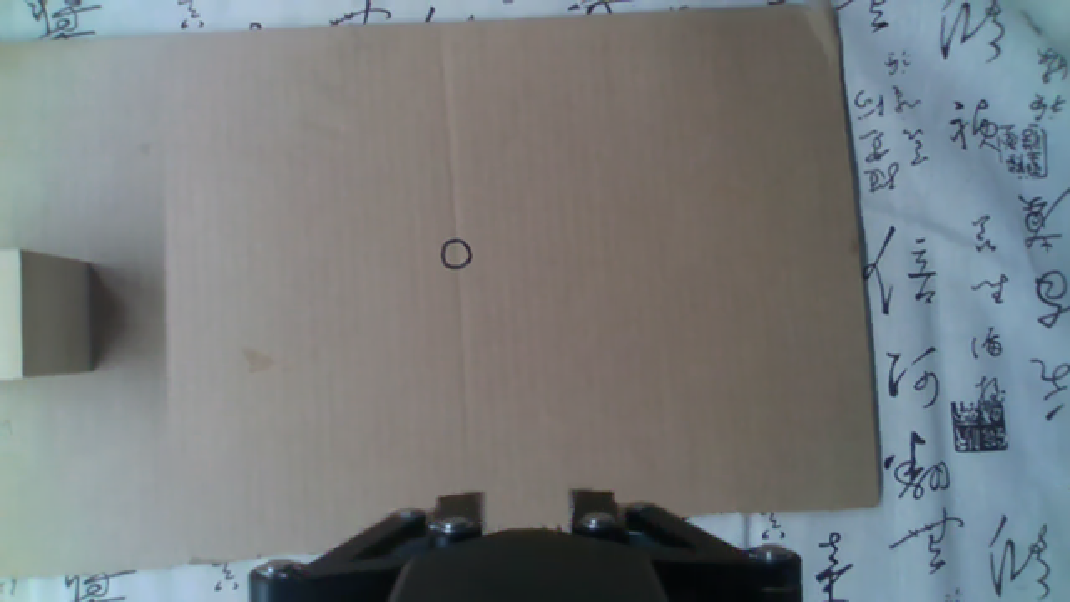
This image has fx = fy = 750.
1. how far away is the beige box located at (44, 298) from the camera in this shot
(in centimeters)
37.0 cm
